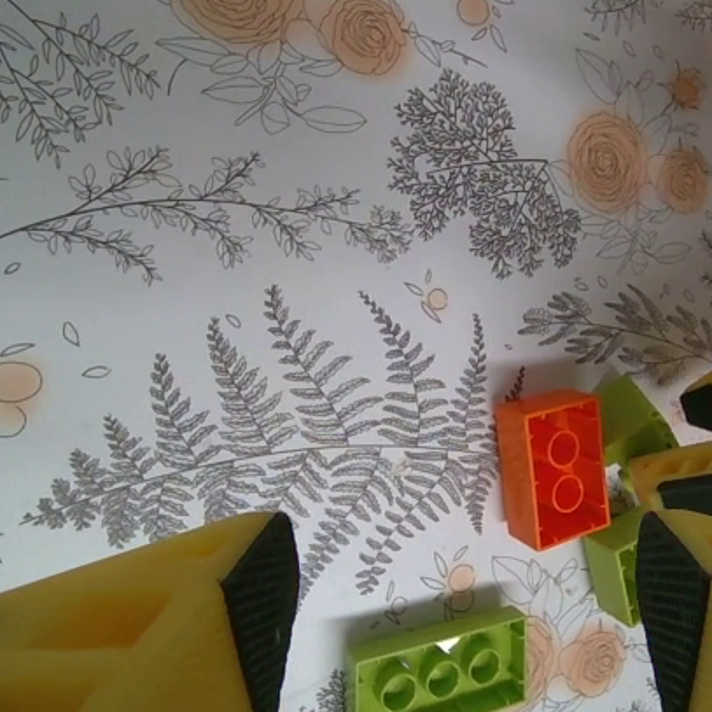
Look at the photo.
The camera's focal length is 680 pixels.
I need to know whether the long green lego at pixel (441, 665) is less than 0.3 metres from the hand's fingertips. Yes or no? yes
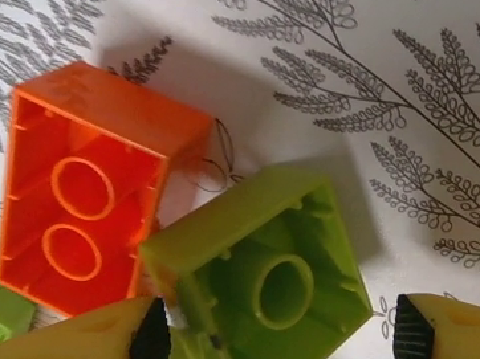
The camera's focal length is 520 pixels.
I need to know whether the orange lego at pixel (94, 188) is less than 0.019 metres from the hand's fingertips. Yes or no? no
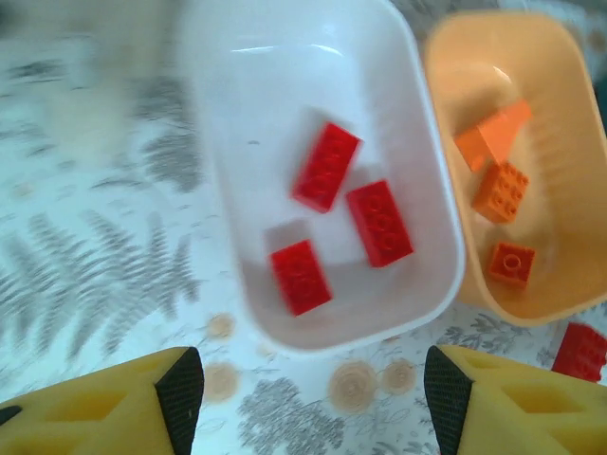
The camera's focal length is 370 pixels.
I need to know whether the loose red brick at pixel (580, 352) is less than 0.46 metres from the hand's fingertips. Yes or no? yes
